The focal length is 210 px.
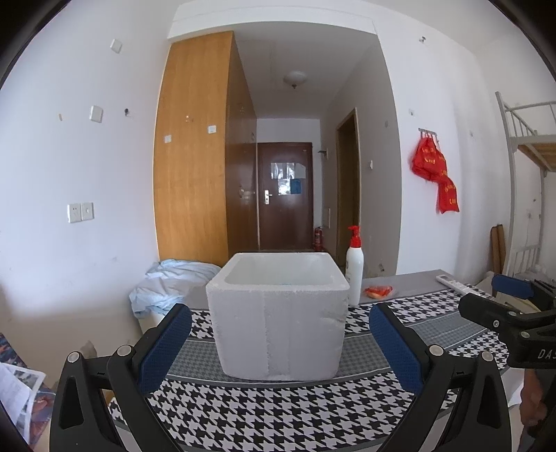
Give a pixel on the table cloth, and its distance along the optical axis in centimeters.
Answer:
[313,410], 21.9 centimeters

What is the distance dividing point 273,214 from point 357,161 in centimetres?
211.4

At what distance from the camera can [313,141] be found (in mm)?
3701

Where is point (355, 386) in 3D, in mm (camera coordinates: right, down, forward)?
(114, 217, 254)

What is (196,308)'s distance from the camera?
501 mm

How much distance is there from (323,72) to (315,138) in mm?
1761

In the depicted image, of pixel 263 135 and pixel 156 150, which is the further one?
pixel 263 135

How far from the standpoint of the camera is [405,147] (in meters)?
1.27

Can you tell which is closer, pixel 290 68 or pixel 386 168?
pixel 386 168

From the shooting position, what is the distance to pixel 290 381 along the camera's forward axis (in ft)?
0.91

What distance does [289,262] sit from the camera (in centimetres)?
39.8

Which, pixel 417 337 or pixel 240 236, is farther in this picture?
pixel 240 236

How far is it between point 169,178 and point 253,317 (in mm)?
1492

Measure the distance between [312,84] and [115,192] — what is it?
263.5 cm

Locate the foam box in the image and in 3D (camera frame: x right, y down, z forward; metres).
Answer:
[278, 313], at (-0.001, 0.086, 0.249)

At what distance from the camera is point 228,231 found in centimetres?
155.8

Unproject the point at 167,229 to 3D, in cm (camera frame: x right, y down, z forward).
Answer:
(-85.4, -9.1, 147.4)

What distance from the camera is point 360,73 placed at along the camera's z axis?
1.62m

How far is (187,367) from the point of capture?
29.7 centimetres
